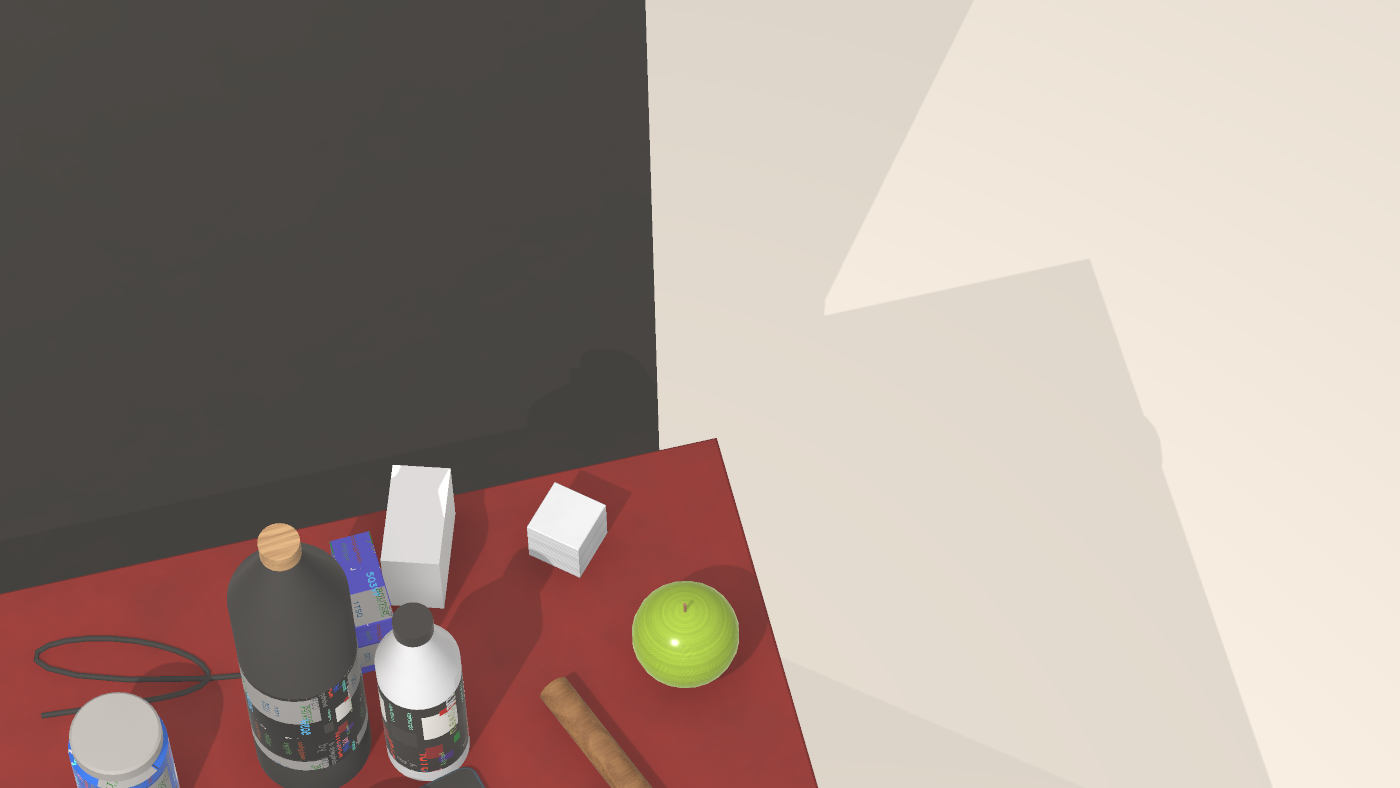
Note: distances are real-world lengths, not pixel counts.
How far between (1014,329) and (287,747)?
4.560 feet

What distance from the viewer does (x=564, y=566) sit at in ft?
11.874

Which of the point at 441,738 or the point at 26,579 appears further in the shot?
the point at 26,579

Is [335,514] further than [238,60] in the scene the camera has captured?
Yes

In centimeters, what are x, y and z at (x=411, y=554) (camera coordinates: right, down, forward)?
(-21.9, 12.2, 355.4)

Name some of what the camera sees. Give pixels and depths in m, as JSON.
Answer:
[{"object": "bottle", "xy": [422, 695], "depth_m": 3.415}]

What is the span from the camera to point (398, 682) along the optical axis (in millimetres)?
3411

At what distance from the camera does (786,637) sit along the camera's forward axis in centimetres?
448.9

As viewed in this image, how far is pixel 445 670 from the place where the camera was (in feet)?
11.202

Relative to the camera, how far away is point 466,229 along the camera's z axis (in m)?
3.835

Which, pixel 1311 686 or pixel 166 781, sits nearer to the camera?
pixel 166 781

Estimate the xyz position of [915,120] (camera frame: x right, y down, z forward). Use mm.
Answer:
(221, -281, 4797)

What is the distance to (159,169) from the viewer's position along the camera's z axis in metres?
3.657

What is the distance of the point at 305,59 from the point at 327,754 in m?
0.535

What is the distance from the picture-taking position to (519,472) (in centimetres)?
418.9

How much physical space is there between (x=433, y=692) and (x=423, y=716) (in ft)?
0.110

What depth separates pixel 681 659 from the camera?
138.44 inches

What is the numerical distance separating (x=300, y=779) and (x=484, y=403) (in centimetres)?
64.1
